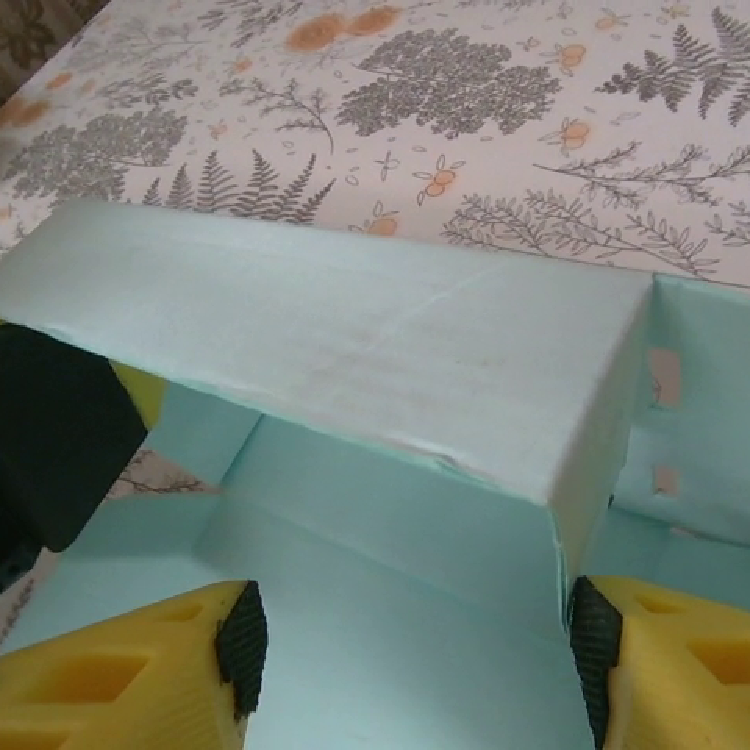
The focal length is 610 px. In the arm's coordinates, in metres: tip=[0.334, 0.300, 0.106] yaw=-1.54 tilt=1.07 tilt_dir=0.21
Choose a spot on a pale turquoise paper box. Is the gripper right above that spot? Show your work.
Pale turquoise paper box: pixel (419, 421)
Where the gripper would land: (522, 686)
Gap right in the image ~ 0.009 m, ignoring height (the point only appears left of the landing spot because of the viewpoint)
Gap up in the image ~ 0.016 m
Image right, in the arm's axes = (cos(yaw), sin(yaw)) = (cos(-1.54), sin(-1.54)) = (0.031, -1.000)
Image up, in the arm's axes = (-sin(yaw), cos(yaw)) = (1.000, 0.031)
Move = gap right * image right + gap up * image up = 0.009 * (0.031, -1.000) + 0.016 * (1.000, 0.031) = (0.016, -0.009) m
Goal = tip + move = (0.334, 0.300) + (0.016, -0.009) = (0.350, 0.291) m
Length of the move = sqrt(0.016**2 + (-0.009)**2) = 0.018 m
Lined up (within 0.02 m)? 0.018 < 0.02, so yes
